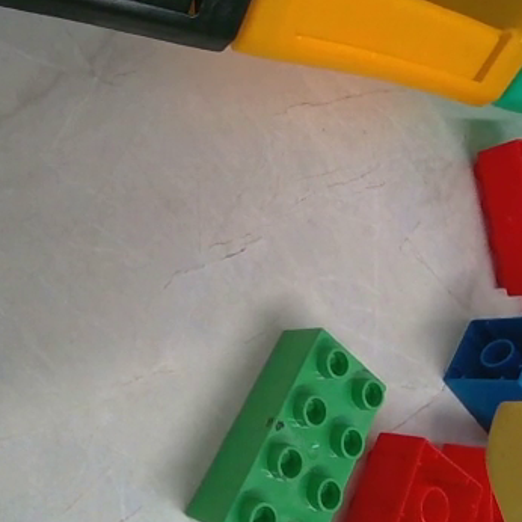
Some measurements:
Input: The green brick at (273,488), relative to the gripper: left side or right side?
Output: right
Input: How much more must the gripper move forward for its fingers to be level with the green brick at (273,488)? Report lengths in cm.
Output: 4.2
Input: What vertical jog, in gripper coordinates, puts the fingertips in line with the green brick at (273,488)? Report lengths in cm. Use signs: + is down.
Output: 6.4
